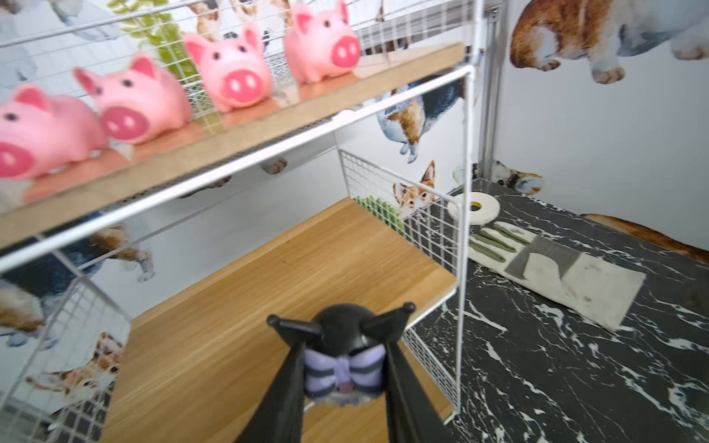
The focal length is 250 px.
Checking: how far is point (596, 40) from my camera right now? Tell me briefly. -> Looks like 46.1 cm.
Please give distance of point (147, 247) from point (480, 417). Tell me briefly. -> About 59.3 cm, straight-line.
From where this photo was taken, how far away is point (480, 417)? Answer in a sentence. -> It's roughly 33.4 cm from the lens.
